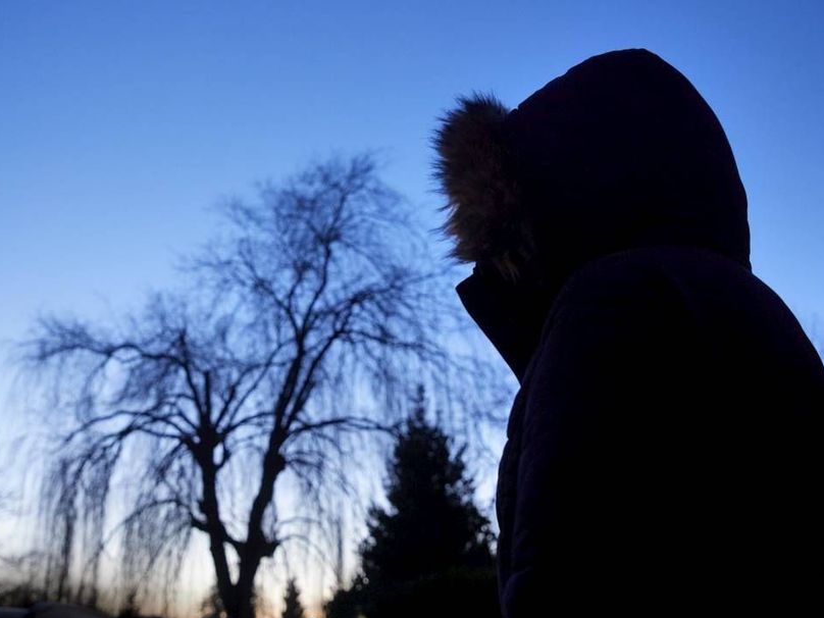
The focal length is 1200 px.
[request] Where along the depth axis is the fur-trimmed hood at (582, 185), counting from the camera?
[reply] 1.52 m
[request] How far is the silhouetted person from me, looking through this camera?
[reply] 1.30 m
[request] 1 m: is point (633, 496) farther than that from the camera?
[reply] Yep
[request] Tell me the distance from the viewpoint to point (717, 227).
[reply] 1.52 m
